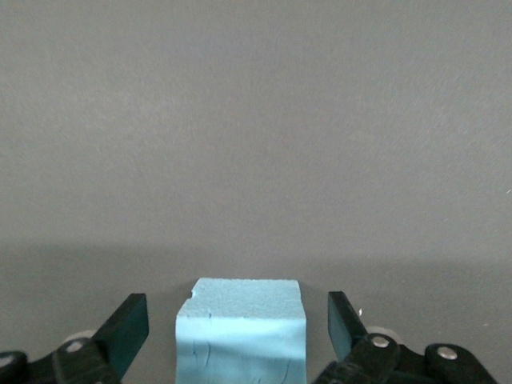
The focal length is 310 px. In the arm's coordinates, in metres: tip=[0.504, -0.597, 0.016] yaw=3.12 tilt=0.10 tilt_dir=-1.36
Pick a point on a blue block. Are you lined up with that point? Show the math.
Blue block: at (240, 336)
Going straight down, the gripper lands at: (239, 312)
Error right in the image ≈ 0.003 m
Error up in the image ≈ -0.002 m
Image right, in the arm's axes = (cos(yaw), sin(yaw)) = (cos(3.12), sin(3.12)) = (-1.000, 0.022)
Image up, in the arm's axes = (-sin(yaw), cos(yaw)) = (-0.022, -1.000)
Move = error right × image right + error up × image up = 0.003 × (-1.000, 0.022) + (-0.002) × (-0.022, -1.000) = (-0.003, 0.002) m
Target = tip + move = (0.504, -0.597) + (-0.003, 0.002) = (0.501, -0.595) m
Length of the move = √((-0.003)² + 0.002²) = 0.004 m
Lined up (within 0.02 m)? 0.004 < 0.02, so yes
